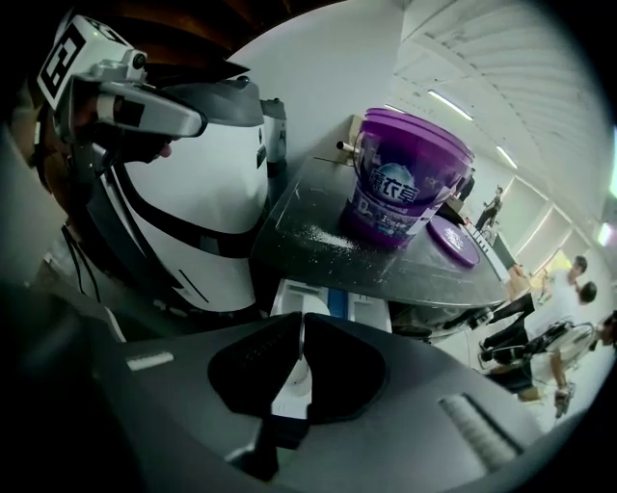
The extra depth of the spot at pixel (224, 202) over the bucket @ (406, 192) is 0.181 meters.
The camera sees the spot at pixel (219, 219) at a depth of 0.339 meters.
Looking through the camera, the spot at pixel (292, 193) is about 0.272 meters away.
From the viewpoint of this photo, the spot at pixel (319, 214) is 0.235 meters away.
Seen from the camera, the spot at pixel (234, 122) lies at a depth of 0.240 meters.
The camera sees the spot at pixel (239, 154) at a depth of 0.299 meters.
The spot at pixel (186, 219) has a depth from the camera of 0.292 meters.
